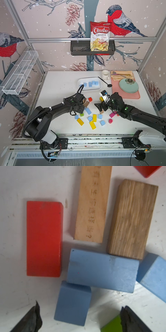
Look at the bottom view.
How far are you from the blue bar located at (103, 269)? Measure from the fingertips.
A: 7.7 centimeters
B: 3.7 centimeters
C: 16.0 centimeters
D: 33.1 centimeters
B

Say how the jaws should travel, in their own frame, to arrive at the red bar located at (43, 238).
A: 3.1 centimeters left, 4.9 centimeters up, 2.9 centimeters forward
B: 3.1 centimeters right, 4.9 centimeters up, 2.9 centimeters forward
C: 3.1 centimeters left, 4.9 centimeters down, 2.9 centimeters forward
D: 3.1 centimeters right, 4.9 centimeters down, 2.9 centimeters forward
A

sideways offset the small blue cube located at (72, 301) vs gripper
0.7 centimeters left.

